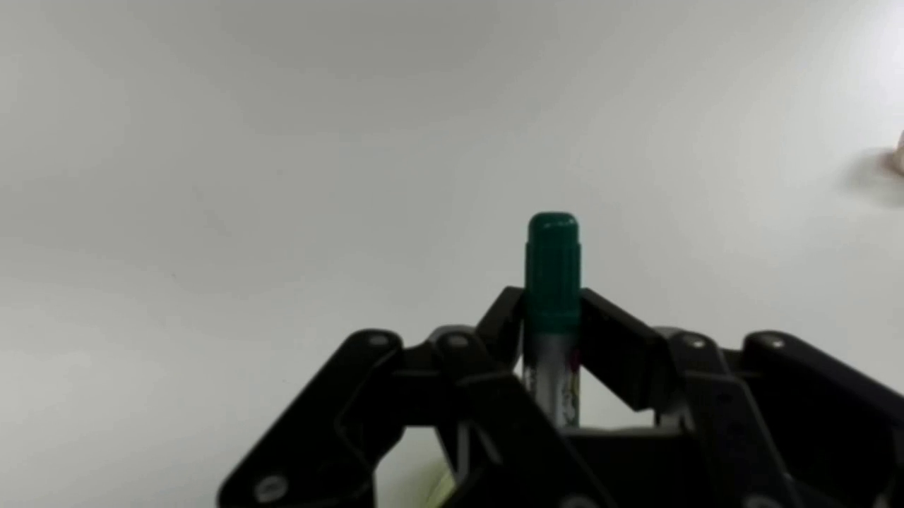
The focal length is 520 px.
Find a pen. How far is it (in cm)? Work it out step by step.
Pixel: (553, 282)
Opposite edges: (525, 319), (580, 320)
Apparent span = √((580 − 525)² + (320 − 319)²) = 55 px
Real span ≈ 1.6 cm
Depth = focal length × real span / apparent span = 520 × 1.6 / 55 = 15.1 cm
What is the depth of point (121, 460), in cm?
24.0
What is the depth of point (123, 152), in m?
0.288
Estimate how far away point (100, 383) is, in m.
0.250
